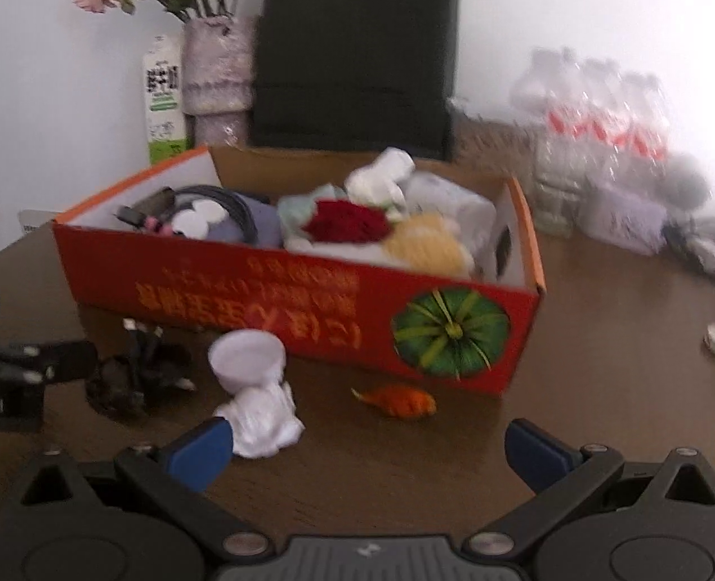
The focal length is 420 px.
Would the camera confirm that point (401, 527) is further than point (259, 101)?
No

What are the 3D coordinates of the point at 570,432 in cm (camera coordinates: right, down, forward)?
(11.7, 7.6, 19.9)

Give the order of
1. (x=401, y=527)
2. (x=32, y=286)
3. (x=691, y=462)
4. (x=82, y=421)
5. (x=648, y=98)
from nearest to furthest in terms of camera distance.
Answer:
(x=691, y=462)
(x=401, y=527)
(x=82, y=421)
(x=32, y=286)
(x=648, y=98)

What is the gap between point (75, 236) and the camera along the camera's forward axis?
9.58 inches

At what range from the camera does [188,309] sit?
24.7 cm

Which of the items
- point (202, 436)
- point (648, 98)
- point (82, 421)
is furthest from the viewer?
point (648, 98)

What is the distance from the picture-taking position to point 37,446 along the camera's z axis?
0.554ft

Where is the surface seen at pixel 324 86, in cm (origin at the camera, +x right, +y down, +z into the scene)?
(-4.3, -26.2, 49.2)

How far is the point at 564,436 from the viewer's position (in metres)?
0.196

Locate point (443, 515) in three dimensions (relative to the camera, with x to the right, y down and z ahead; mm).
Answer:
(37, 96, 159)

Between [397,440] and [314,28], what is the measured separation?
0.494 metres

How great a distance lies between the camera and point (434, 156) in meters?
0.485

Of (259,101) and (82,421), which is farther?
(259,101)

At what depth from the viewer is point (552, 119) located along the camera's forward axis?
0.463 meters

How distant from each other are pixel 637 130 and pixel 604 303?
305 mm

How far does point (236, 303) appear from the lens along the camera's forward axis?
0.764 feet

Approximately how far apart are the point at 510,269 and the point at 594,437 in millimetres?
115

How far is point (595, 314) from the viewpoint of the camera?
30.1 centimetres

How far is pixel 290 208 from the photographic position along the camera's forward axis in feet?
1.046

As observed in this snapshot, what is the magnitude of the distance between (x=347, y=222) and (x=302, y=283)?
2.87 inches

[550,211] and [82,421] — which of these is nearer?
[82,421]

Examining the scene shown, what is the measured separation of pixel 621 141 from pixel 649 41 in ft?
0.567

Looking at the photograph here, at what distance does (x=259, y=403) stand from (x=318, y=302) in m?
0.061
